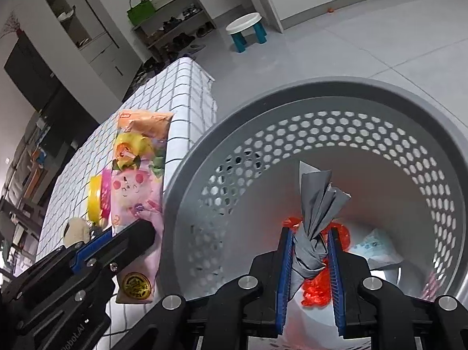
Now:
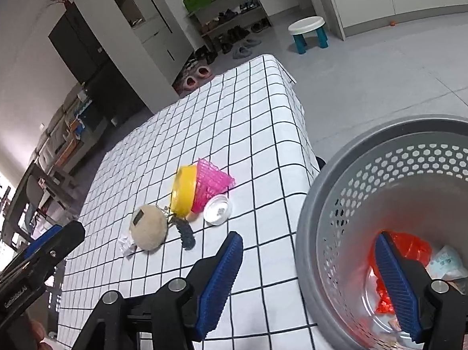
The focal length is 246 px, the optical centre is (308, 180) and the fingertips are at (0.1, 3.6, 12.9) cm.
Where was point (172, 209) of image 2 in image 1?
[89, 218]
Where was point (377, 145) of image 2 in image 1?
[255, 116]
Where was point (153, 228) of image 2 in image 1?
[78, 238]
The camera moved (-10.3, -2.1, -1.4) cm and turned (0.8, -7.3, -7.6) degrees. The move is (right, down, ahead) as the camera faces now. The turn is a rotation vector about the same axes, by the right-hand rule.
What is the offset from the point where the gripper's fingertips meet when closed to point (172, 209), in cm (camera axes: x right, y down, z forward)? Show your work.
Same point in image 1: (89, 218)
Lens distortion: too large to triangulate
Depth ≈ 30.3 cm
Right of the camera ≈ -19.0 cm
Down from the camera ≈ 4.1 cm
From the fingertips = (right, down, depth) - fingertips = (-19.0, 4.1, 30.3) - (0.1, 3.6, 12.9) = (-19.1, 0.5, 17.4) cm
Between the fingers? no
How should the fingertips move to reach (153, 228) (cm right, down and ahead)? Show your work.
Same point in image 1: (78, 238)
Lens distortion: too large to triangulate
Depth ≈ 28.4 cm
Right of the camera ≈ -21.2 cm
Down from the camera ≈ 6.5 cm
From the fingertips = (right, down, depth) - fingertips = (-21.2, 6.5, 28.4) - (0.1, 3.6, 12.9) = (-21.3, 2.9, 15.5) cm
Between the fingers? no
